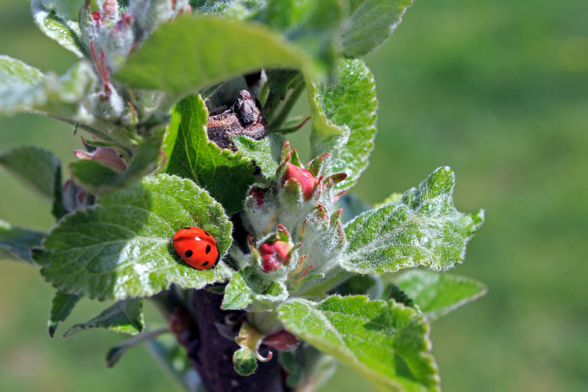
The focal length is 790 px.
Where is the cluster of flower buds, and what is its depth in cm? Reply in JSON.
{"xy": [295, 219], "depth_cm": 12.8}
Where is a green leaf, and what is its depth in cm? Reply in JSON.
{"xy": [206, 54], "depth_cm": 9.9}
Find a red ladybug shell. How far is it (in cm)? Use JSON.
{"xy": [196, 247], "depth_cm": 11.9}
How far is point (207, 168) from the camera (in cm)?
12.7
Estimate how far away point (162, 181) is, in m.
0.119
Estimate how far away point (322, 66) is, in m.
0.094
